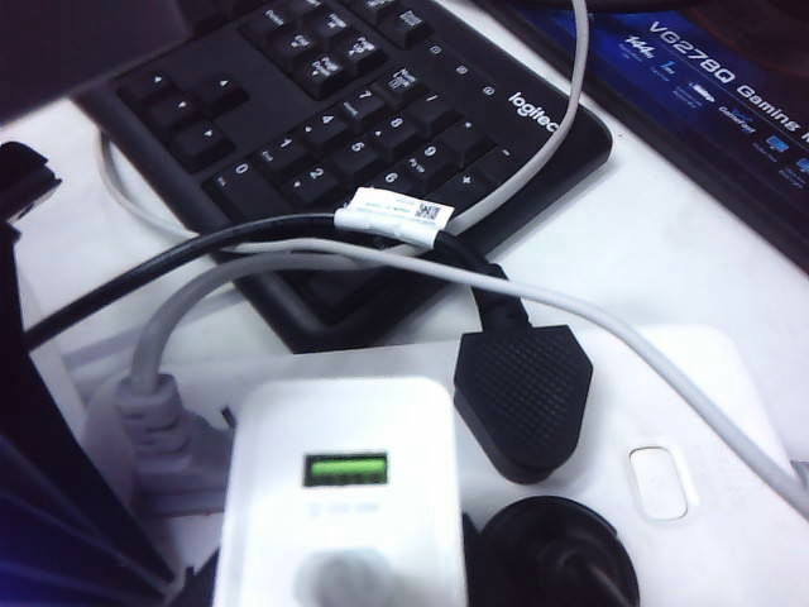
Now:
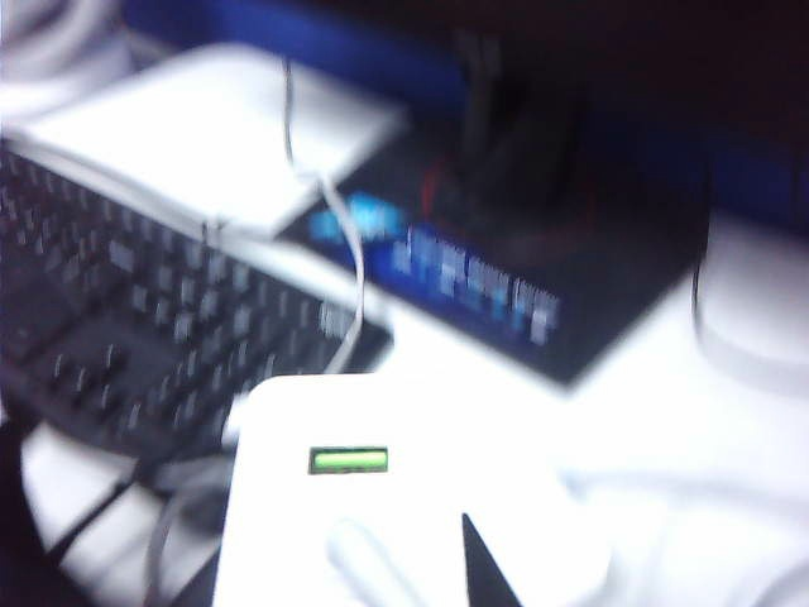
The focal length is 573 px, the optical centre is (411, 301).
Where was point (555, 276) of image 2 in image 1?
out of view
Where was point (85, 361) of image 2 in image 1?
[188, 90]
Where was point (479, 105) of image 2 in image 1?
out of view
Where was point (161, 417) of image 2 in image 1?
[269, 188]
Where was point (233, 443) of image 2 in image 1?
[358, 248]
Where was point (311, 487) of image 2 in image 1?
moved
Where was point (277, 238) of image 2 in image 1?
[462, 0]
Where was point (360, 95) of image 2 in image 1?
out of view
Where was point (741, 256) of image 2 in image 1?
out of view
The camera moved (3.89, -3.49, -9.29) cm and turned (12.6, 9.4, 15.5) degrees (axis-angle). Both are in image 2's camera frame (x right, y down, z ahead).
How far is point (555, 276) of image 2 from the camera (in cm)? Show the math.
Match in image 1: out of view, so can't triangulate
Depth by eye: about 36.8 cm
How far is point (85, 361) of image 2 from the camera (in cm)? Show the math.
Match in image 1: (188, 90)
Lens distortion: small
With the camera's turn undone = (188, 90) rotated by (-12.6, -9.4, -15.5) degrees = (50, 293)
Disparity in y = 293 - 361 = -68 px
Pixels from centre = 293 - 301 = -8 px
Depth = (focal length * move down - pixels from centre * move ahead) / disparity = (573 * (-3.49) - (-8) * (-9.29)) / (-68) = (-1999.77 - 74.32) / (-68) = -2074.09 / (-68) = 30.5 cm
